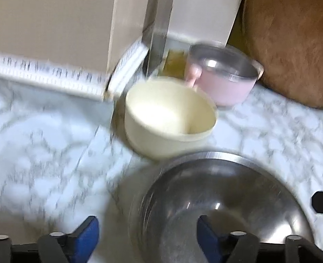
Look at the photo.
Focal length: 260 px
1. Give the depth of pixel (x=293, y=92) relative to the camera. I need it in cm. Answer in JSON.
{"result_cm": 52.2}
2. So which is further, pixel (x=18, y=224) or the cream bowl at (x=170, y=115)? Answer in JSON.
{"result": "cream bowl at (x=170, y=115)"}
3. what is distance of pixel (x=242, y=150) to the camera
I need it in cm. Answer in JSON.
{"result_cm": 37.7}
